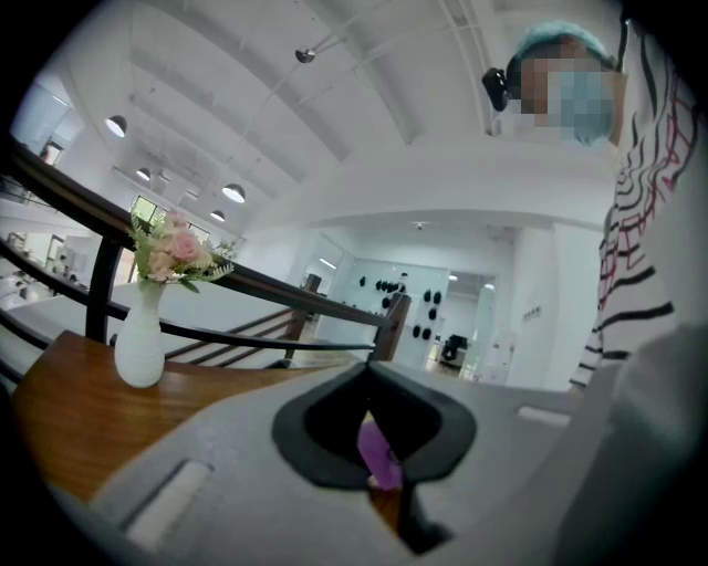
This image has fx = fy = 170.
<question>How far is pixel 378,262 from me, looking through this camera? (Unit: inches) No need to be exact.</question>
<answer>183</answer>
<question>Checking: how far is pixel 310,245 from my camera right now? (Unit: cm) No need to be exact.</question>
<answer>377</answer>
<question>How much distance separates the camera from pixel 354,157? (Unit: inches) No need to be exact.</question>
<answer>127</answer>
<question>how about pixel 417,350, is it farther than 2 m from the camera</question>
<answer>Yes.</answer>
